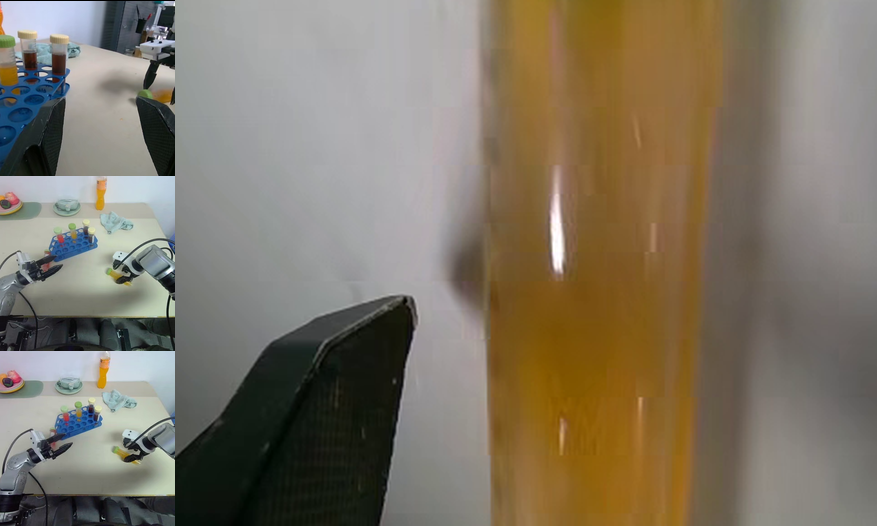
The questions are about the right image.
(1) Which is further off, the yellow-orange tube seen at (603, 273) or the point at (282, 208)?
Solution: The point at (282, 208)
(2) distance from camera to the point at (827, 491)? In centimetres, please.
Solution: Approx. 11.0 centimetres
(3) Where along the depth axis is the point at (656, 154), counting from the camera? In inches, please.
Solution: Approx. 3.3 inches
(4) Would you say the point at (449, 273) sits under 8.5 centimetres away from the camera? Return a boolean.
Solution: False
